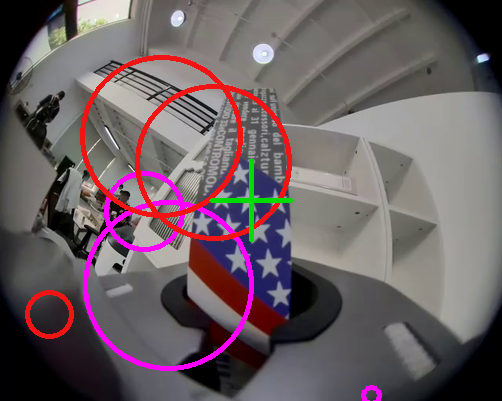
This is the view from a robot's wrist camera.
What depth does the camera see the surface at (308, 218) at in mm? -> From where the picture was taken, the surface at (308, 218) is about 411 mm away.
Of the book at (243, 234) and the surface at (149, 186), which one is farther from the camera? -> In this photo, of the surface at (149, 186) and the book at (243, 234), the more distant one is the surface at (149, 186).
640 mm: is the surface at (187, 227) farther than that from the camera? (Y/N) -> N
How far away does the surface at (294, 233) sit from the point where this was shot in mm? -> Measured from the camera, the surface at (294, 233) is 462 mm away.
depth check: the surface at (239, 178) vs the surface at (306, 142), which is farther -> Seen from the camera, of the surface at (239, 178) and the surface at (306, 142) the further one is the surface at (306, 142).
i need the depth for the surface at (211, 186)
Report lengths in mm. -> Relative to the camera, the surface at (211, 186) sits at a depth of 64 mm.
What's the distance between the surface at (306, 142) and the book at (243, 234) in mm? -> The surface at (306, 142) and the book at (243, 234) sit about 561 mm from each other.
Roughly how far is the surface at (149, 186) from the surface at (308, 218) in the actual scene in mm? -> In the real scene, the surface at (149, 186) and the surface at (308, 218) are separated by 6576 mm, point to point.
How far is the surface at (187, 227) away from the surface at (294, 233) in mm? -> From the surface at (187, 227) to the surface at (294, 233) it is 389 mm.
